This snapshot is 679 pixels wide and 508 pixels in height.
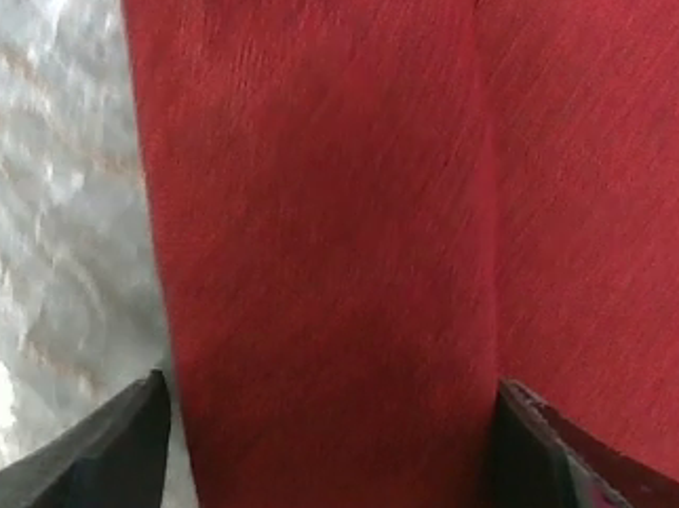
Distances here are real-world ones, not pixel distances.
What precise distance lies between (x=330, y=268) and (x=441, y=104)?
30 millimetres

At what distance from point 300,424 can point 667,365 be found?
0.301 feet

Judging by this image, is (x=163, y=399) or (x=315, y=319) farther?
(x=163, y=399)

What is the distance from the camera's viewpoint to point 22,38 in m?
0.14

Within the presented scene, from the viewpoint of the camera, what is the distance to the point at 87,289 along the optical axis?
14.7cm

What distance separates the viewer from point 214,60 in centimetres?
11.8

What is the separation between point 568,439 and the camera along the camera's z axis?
11.1 cm

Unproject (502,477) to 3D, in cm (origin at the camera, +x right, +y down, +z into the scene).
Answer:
(2.7, 3.7, 13.6)

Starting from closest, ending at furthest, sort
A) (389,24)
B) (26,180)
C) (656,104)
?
(389,24), (26,180), (656,104)

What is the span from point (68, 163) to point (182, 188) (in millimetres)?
31

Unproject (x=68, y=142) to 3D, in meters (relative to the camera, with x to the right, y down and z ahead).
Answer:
(-0.047, -0.019, 0.142)

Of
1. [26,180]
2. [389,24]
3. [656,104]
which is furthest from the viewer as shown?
[656,104]

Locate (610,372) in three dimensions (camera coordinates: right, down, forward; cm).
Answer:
(5.8, 2.5, 17.4)

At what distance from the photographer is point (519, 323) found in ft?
0.55

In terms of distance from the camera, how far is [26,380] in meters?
0.15

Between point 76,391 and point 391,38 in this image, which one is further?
point 76,391

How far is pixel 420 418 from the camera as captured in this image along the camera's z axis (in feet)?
0.43

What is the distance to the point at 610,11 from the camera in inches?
6.23

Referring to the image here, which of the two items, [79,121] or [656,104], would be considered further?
[656,104]

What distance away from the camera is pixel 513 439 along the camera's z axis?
0.13 m

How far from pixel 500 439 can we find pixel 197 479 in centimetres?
5.1

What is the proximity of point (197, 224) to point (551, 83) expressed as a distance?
0.250 ft

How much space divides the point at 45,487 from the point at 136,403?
0.123ft
